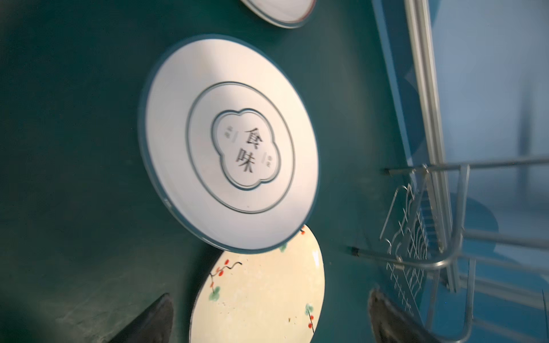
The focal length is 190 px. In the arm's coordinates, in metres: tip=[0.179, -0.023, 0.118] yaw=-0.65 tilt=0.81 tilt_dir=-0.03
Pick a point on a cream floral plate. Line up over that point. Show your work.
Cream floral plate: at (260, 298)
Spot straight below the gripper: (188, 241)
Gap right in the image: about 0.079 m
Gap up in the image: about -0.076 m
Image right, in the arm's axes = (cos(yaw), sin(yaw)) = (cos(-0.65), sin(-0.65)) = (0.796, -0.605)
Image up, in the arm's axes = (-sin(yaw), cos(yaw)) = (0.605, 0.796)
Move = gap right * image right + gap up * image up = 0.079 * (0.796, -0.605) + (-0.076) * (0.605, 0.796) = (0.017, -0.108) m
New position = tip + move = (0.179, -0.023) + (0.017, -0.108) = (0.196, -0.131) m
Length of the move = sqrt(0.017^2 + (-0.108)^2) = 0.109 m
Lined up before the move (within 0.02 m)? 0.109 >= 0.02, so no
